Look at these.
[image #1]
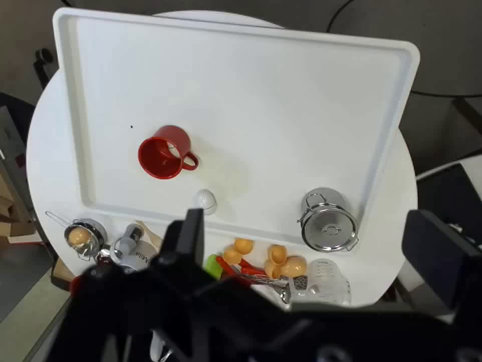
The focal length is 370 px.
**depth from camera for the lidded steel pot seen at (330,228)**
roughly 0.696 m

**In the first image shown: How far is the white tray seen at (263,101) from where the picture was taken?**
roughly 0.695 m

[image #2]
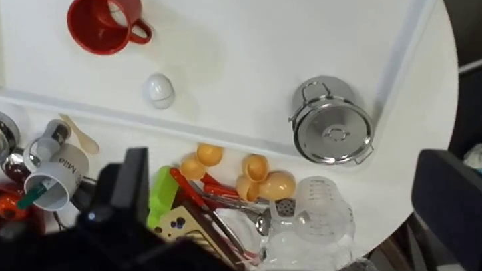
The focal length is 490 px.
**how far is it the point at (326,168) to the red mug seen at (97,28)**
roughly 0.430 m

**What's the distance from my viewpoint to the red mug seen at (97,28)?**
roughly 0.685 m

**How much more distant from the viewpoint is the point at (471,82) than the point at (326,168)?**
roughly 0.251 m

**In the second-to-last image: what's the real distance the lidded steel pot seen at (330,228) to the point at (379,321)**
roughly 0.619 m

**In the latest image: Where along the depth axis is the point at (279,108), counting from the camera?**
roughly 0.768 m

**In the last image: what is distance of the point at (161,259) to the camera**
roughly 0.094 m

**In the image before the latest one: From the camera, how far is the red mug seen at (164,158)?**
roughly 0.764 m

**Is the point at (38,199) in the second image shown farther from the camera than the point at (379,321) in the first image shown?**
yes

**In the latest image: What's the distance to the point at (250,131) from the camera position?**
roughly 0.797 m

